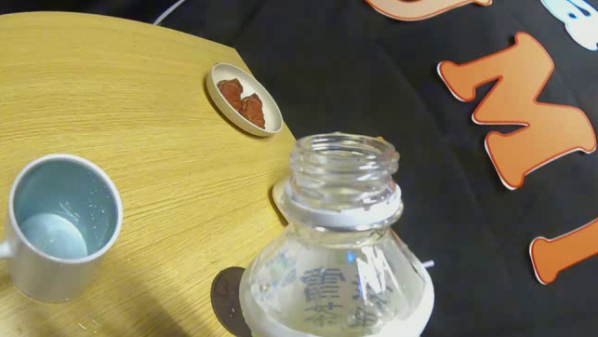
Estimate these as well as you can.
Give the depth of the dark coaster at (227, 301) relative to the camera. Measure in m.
0.293 meters
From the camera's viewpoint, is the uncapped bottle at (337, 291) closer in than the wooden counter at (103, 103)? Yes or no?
yes
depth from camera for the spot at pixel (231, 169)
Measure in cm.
47.3 centimeters
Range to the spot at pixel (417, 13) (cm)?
63.3 centimeters
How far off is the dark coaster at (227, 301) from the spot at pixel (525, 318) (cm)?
77.7 centimeters
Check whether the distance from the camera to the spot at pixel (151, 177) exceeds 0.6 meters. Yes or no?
no
